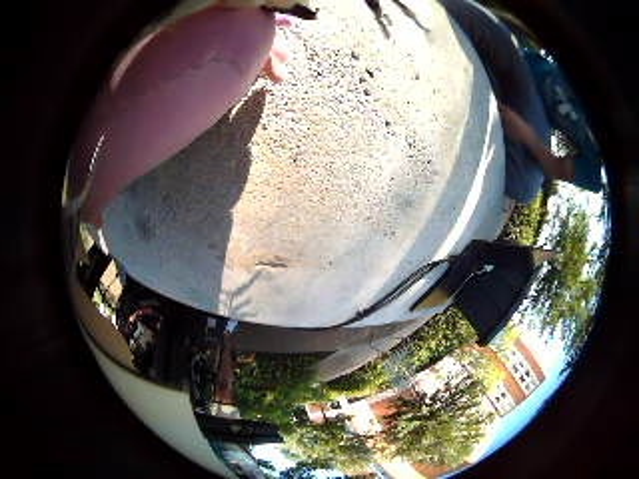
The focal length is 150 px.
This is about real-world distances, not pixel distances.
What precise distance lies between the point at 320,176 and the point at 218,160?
7.1cm

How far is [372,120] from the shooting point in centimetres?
9.7

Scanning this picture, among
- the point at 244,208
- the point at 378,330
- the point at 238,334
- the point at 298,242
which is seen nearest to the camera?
the point at 244,208

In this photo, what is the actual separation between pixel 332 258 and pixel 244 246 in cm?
8.3

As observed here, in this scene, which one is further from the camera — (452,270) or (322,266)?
(452,270)

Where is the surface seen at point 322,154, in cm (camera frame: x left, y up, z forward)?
(0.8, 4.6, 9.9)

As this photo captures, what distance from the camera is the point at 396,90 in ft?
0.29

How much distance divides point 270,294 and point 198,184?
0.13 m

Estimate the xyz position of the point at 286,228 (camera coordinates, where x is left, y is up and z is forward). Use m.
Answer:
(0.037, -0.006, 0.117)

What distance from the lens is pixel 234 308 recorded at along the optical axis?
0.14m

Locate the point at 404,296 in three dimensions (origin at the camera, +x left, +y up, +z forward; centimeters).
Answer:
(-14.8, -15.6, 27.7)

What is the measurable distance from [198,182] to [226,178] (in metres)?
0.02

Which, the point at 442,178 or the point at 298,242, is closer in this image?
the point at 298,242

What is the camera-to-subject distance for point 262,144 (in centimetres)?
8.3

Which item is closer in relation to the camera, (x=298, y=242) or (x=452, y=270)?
(x=298, y=242)

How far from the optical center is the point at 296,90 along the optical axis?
7.3 cm

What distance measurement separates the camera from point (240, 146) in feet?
0.26

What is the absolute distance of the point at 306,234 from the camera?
0.412 ft

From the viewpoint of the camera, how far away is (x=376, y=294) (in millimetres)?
221

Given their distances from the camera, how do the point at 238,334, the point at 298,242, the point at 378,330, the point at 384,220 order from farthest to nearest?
the point at 378,330 → the point at 238,334 → the point at 384,220 → the point at 298,242

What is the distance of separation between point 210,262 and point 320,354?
230.1 cm

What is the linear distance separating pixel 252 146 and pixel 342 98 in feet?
0.22

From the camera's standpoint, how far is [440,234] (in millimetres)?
206
